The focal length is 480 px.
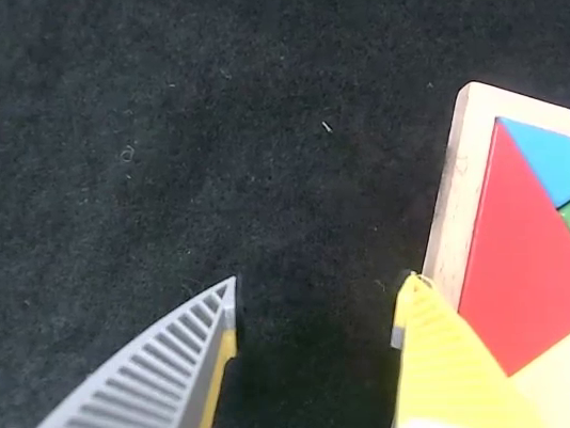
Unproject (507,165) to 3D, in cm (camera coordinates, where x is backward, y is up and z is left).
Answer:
(-16.0, 1.5, -7.1)

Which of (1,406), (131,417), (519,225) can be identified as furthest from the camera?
(519,225)

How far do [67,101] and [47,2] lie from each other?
1.33 inches

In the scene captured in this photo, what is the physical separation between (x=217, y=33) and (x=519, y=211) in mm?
113

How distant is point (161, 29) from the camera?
15.8 cm

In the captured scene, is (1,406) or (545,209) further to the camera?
(545,209)

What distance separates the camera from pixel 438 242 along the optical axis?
0.155m

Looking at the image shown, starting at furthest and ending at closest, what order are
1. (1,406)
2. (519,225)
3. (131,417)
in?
(519,225) → (1,406) → (131,417)

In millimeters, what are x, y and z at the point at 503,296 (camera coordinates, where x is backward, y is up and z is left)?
(-153, -25, -67)

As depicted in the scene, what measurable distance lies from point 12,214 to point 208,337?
0.079 meters

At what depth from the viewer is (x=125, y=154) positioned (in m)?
0.150

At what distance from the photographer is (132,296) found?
145mm

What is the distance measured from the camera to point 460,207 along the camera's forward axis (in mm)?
156

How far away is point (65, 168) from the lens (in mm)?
147

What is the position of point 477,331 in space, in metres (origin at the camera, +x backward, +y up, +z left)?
(-0.150, -0.036, -0.058)

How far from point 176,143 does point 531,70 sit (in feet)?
0.410

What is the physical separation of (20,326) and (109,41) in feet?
0.302

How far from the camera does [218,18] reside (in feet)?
0.528

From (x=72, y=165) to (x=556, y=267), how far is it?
0.154m

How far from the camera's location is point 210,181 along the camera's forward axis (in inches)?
6.02

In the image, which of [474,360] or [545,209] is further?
[545,209]

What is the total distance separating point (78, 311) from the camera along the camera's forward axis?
0.142 metres

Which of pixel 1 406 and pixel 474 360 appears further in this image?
pixel 1 406
